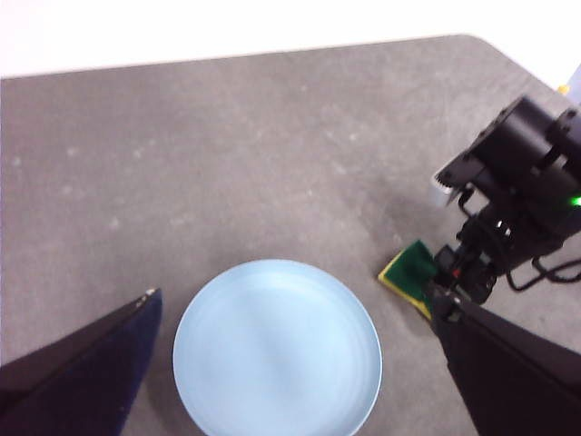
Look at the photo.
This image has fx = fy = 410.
Question: Is 800 mm more than the distance from the fingertips to the sponge? Reply YES or NO.
Answer: YES

Question: lateral offset of the plate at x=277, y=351 from the gripper fingers? No need to be exact.
Answer: 4 mm left

Question: How far does the plate lie from the point of view of this shot? No need to be exact.
Answer: 89 mm

